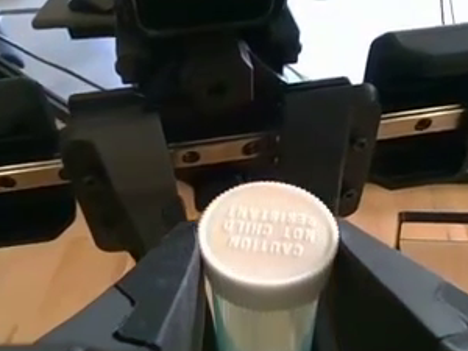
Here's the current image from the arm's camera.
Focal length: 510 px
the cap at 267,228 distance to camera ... 94 millimeters
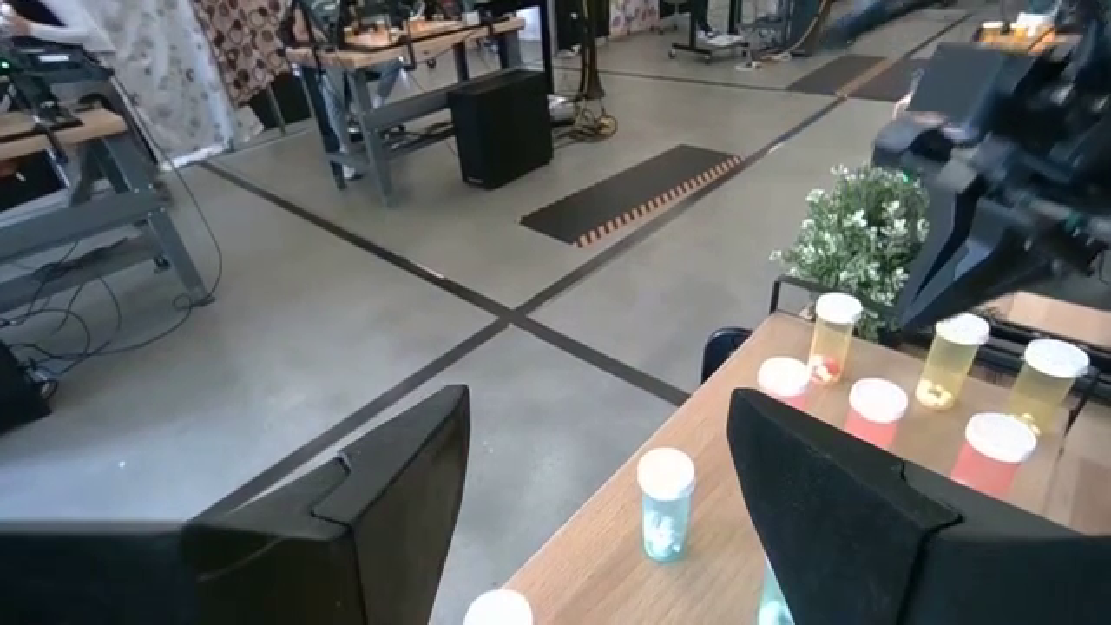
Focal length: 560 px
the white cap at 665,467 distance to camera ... 279 millimeters
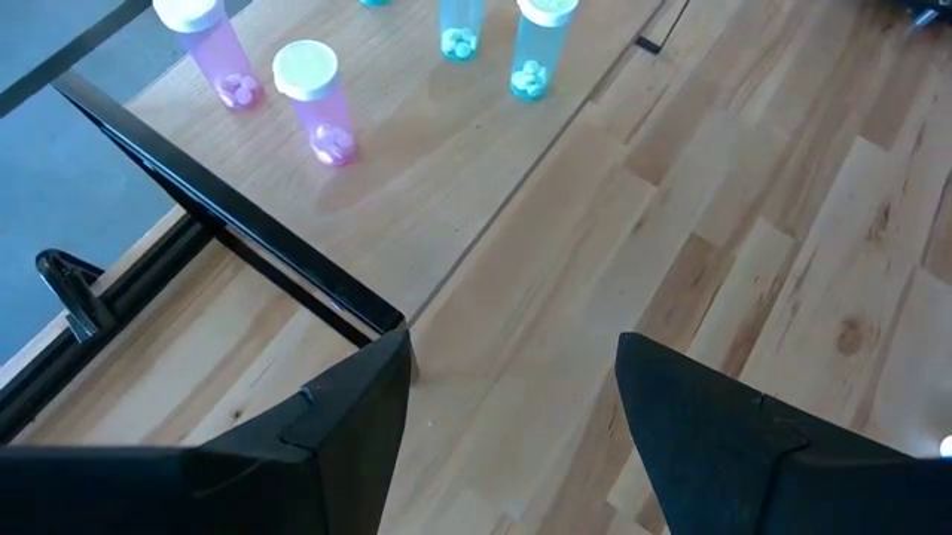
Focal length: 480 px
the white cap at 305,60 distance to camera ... 197 millimeters
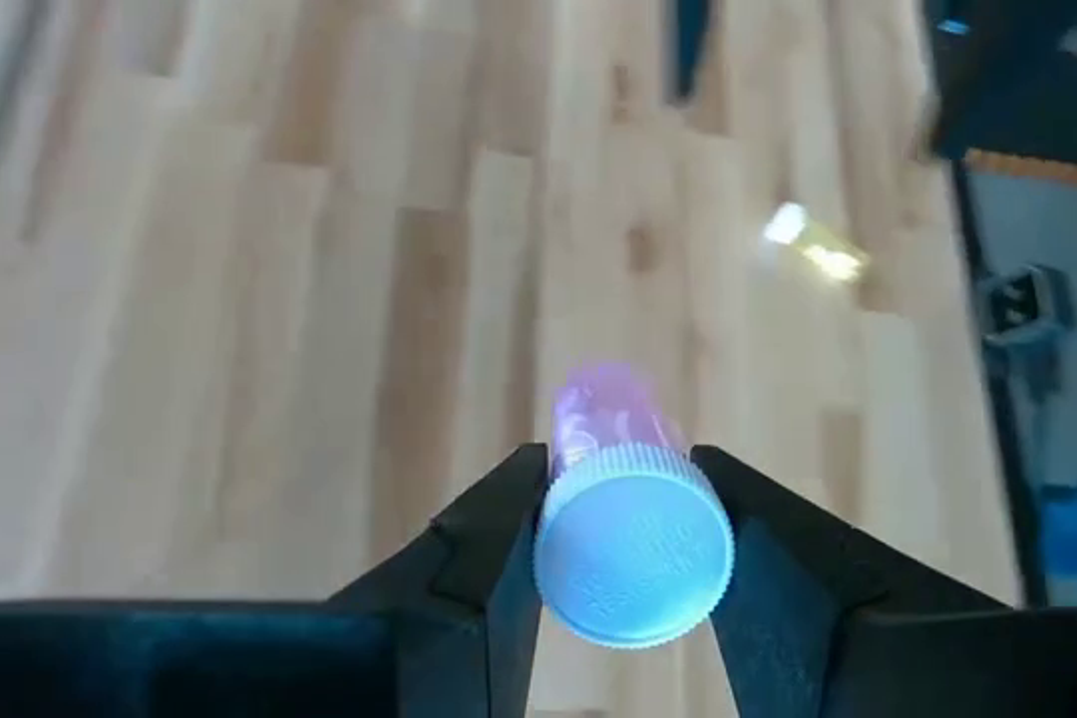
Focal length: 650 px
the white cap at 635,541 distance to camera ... 78 millimeters
